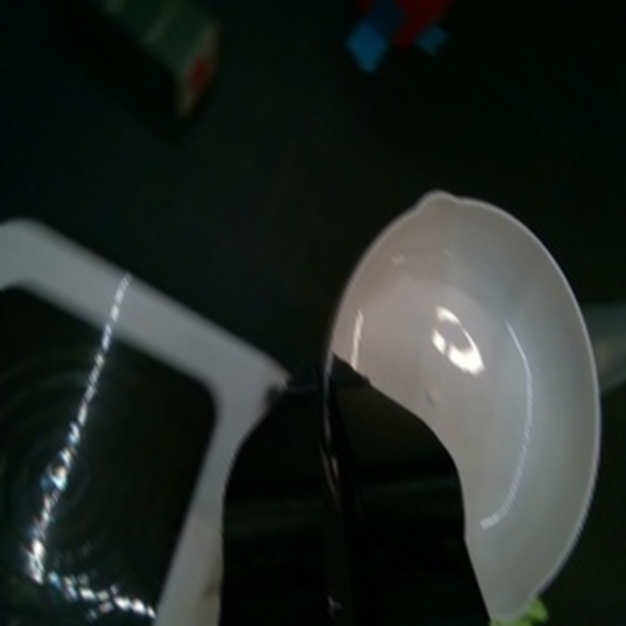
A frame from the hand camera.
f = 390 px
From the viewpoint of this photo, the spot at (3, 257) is 19.0 cm away.
